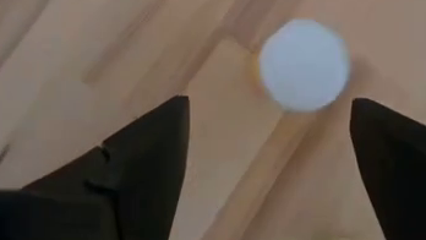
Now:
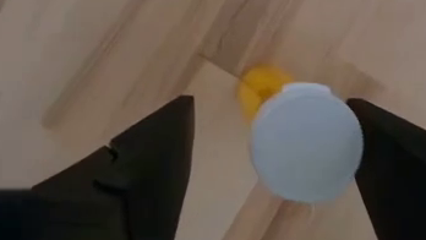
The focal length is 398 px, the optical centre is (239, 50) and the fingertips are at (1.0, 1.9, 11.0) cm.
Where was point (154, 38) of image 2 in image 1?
[183, 15]
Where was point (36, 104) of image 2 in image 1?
[78, 63]
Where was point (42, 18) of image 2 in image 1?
out of view
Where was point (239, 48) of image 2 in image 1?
[253, 27]
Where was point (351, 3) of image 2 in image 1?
out of view
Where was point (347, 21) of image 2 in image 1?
[345, 12]
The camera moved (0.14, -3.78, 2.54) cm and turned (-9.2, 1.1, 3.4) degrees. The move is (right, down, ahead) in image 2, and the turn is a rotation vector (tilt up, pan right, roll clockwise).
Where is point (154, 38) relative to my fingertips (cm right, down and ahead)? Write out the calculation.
In image 1: (183, 15)
Lens distortion: small
Without the rotation = (183, 15) rotated by (9.2, -1.1, -3.4) degrees = (170, -47)
Shift in y = -47 - 38 = -85 px
Pixels from centre = -47 - 50 = -97 px
Depth = (focal length * move down - pixels from centre * move ahead) / shift = (398 * (-3.78) - (-97) * 2.54) / (-85) = (-1504.44 - (-246.38)) / (-85) = -1258.06 / (-85) = 14.8 cm
Right of the camera = (x - centre x) * depth / focal length = (154 - 239) * 14.8 / 398 = -3.2 cm
Down from the camera = (y - centre y) * depth / focal length = (38 - 50) * 14.8 / 398 = -0.4 cm
Offset = (right, down, depth) - fingertips = (-3.2, -0.4, 14.8) - (1.0, 1.9, 11.0) = (-4.2, -2.3, 3.8) cm
Would the fingertips close on that exact spot? no
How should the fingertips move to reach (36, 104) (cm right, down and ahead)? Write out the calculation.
In image 1: (78, 63)
Lens distortion: small
Without the rotation = (78, 63) rotated by (9.2, -1.1, -3.4) degrees = (67, 9)
Shift in y = 9 - 104 = -95 px
Pixels from centre = 9 - 50 = -41 px
Depth = (focal length * move down - pixels from centre * move ahead) / shift = (398 * (-3.78) - (-41) * 2.54) / (-95) = (-1504.44 - (-104.14)) / (-95) = -1400.3 / (-95) = 14.7 cm
Right of the camera = (x - centre x) * depth / focal length = (36 - 239) * 14.7 / 398 = -7.5 cm
Down from the camera = (y - centre y) * depth / focal length = (104 - 50) * 14.7 / 398 = 2.0 cm
Offset = (right, down, depth) - fingertips = (-7.5, 2.0, 14.7) - (1.0, 1.9, 11.0) = (-8.5, 0.1, 3.7) cm
Would the fingertips close on that exact spot? no
